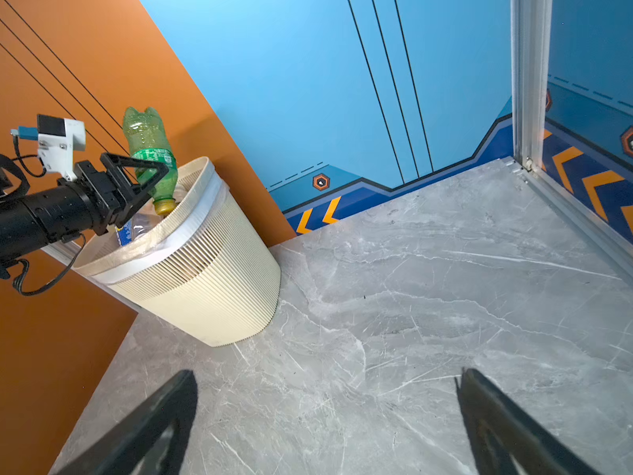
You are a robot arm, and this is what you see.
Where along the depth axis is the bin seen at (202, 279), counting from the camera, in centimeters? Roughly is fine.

Estimated at 46 cm.

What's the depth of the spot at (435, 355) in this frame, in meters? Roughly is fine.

Roughly 0.39 m from the viewpoint.

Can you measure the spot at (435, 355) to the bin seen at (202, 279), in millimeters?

Estimated: 385 mm.

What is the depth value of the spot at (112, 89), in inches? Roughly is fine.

It's roughly 21 in from the lens.

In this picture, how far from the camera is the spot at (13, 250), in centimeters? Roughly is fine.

I'd say 30 cm.

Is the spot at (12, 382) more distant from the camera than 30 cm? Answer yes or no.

yes

